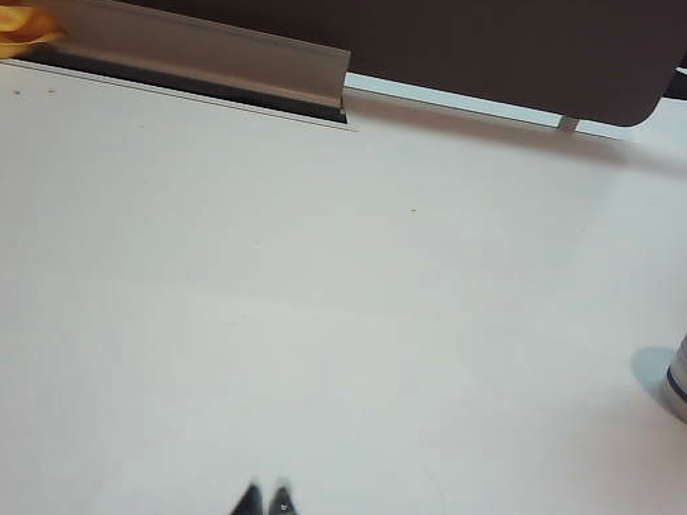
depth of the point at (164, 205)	43 cm.
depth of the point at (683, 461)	32 cm.
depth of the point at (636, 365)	39 cm.
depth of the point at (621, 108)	80 cm.
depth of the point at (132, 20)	67 cm.
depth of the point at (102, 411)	26 cm.
